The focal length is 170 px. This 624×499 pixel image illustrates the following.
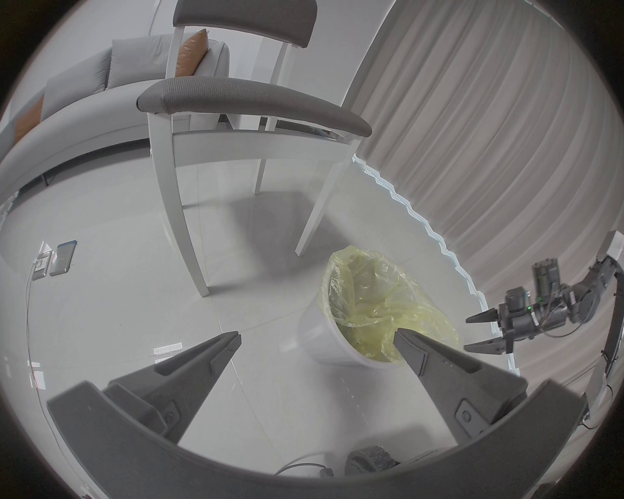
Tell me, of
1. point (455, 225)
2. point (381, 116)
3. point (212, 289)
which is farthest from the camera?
point (381, 116)

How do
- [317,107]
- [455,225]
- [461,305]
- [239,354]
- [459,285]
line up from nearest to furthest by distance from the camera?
1. [317,107]
2. [239,354]
3. [461,305]
4. [459,285]
5. [455,225]

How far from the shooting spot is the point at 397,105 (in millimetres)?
1138

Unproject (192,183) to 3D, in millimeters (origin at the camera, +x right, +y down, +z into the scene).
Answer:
(-539, -303, 633)

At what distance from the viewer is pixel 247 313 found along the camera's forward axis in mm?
415

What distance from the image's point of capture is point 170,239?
44.8 cm

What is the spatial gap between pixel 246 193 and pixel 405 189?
1296 millimetres

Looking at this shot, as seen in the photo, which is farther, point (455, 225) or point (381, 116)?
point (381, 116)

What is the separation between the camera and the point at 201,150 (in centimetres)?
16.3

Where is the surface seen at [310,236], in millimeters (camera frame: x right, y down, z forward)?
(-4, -42, 525)

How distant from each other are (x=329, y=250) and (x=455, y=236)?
1.120 meters

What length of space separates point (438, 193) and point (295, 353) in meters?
1.442

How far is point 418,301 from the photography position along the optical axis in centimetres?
30.5

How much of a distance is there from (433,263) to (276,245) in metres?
0.957

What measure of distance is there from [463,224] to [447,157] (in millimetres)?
541

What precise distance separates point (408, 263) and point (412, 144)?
1095 mm

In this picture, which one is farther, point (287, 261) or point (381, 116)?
point (381, 116)

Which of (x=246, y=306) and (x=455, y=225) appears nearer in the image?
(x=246, y=306)

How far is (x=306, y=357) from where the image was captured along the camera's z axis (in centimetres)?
39.5

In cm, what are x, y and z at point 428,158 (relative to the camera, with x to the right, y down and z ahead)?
(92.7, -73.7, 107.9)

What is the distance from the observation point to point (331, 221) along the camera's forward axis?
79.2 cm

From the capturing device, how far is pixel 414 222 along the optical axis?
47.09 inches

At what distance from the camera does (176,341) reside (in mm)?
305
